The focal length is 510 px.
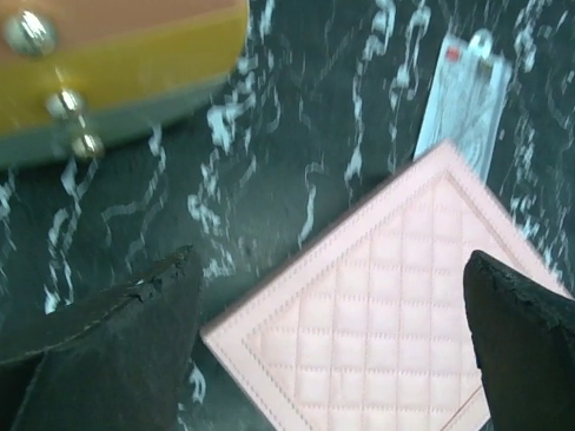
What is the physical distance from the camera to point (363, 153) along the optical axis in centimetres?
47.7

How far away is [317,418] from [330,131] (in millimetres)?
257

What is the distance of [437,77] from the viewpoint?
1.658ft

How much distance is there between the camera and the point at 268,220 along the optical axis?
1.472 feet

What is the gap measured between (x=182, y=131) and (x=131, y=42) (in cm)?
17.0

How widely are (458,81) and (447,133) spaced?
6.0cm

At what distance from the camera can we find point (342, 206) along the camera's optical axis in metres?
0.464

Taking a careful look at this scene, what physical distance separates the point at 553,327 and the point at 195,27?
0.258 meters

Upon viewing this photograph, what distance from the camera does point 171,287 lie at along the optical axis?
0.407 ft

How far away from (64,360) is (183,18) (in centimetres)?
23.5

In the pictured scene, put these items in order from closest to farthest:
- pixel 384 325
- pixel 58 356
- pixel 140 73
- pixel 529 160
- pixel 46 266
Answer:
pixel 58 356, pixel 140 73, pixel 384 325, pixel 46 266, pixel 529 160

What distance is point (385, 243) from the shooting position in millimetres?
355

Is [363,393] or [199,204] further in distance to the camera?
[199,204]

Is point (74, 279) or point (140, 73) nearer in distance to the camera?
point (140, 73)

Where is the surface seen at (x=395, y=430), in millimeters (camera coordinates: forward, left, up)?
(333, -72, -141)

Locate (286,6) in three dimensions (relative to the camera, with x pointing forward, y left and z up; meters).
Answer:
(0.489, 0.000, 0.203)

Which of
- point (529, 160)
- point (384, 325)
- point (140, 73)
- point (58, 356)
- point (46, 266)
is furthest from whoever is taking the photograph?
point (529, 160)

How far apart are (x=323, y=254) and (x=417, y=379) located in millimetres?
106

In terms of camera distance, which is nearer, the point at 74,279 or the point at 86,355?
the point at 86,355

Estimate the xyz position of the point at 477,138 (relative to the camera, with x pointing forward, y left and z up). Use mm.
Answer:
(502, -195, 79)

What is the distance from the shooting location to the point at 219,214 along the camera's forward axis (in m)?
0.442

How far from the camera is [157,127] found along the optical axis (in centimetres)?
44.5

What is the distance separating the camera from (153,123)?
40.5cm
